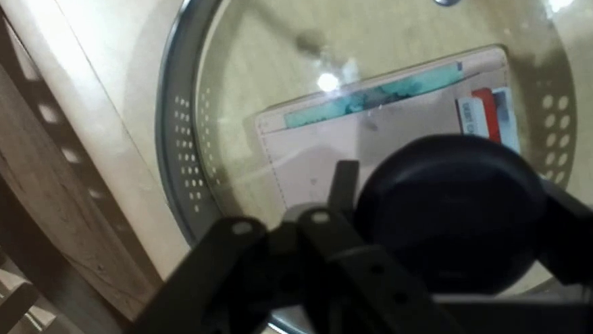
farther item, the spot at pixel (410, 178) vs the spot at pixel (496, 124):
The spot at pixel (496, 124).
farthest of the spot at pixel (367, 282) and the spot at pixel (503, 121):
The spot at pixel (503, 121).
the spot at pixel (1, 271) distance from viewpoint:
0.511m.
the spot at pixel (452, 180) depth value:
0.132m.
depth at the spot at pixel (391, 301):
0.087m.
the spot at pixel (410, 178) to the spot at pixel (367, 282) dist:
0.047m.
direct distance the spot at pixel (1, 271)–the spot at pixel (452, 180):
0.507m.
